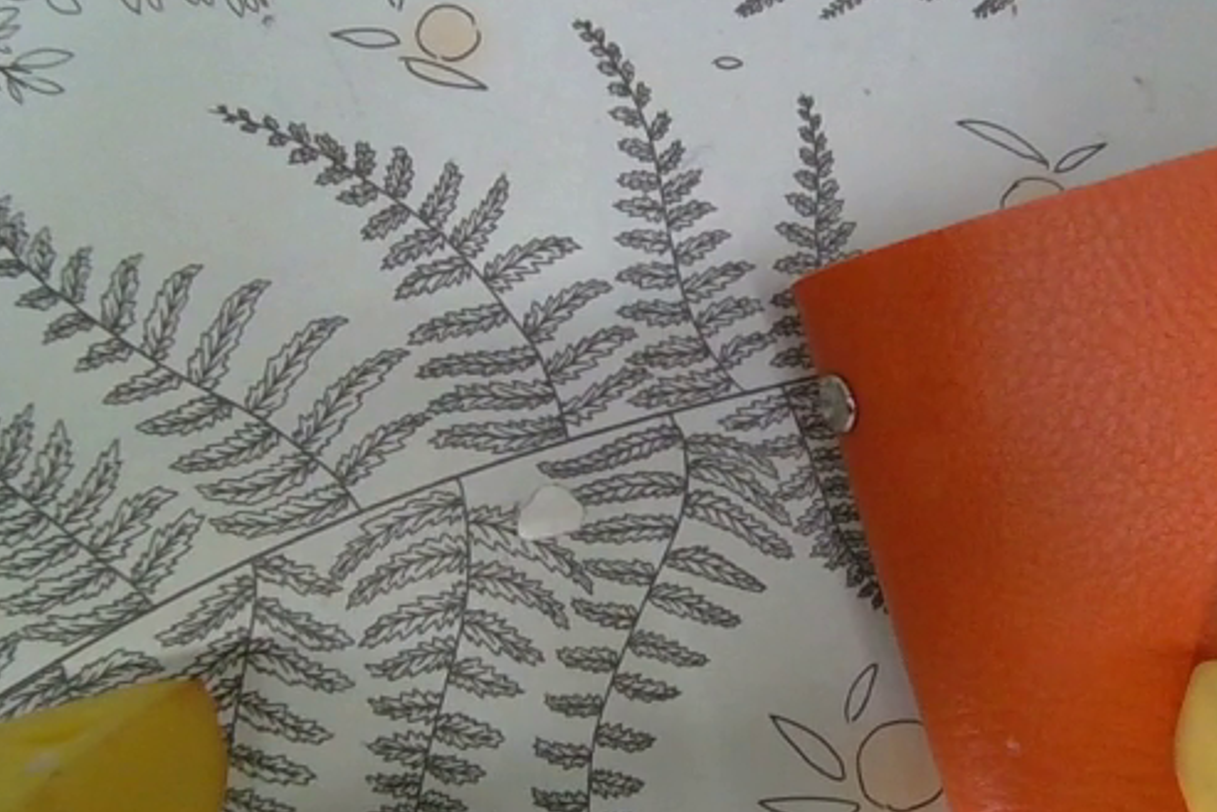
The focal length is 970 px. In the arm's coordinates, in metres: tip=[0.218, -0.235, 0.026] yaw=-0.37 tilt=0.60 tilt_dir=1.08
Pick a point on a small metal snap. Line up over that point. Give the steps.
Small metal snap: pixel (838, 406)
Where the gripper would land: (687, 694)
Gap right in the picture ≈ 0.017 m
Gap up in the picture ≈ 0.031 m
Picture right, in the arm's axes = (cos(yaw), sin(yaw)) = (cos(-0.37), sin(-0.37)) = (0.932, -0.362)
Picture up, in the arm's axes = (-sin(yaw), cos(yaw)) = (0.362, 0.932)
Move = gap right · picture right + gap up · picture up = 0.017 · (0.932, -0.362) + 0.031 · (0.362, 0.932) = (0.027, 0.023) m
New position = tip + move = (0.218, -0.235) + (0.027, 0.023) = (0.245, -0.212) m
Distance to move = √(0.027² + 0.023²) = 0.035 m
Lined up to begin with (within 0.02 m)? 0.035 ≥ 0.02, so no
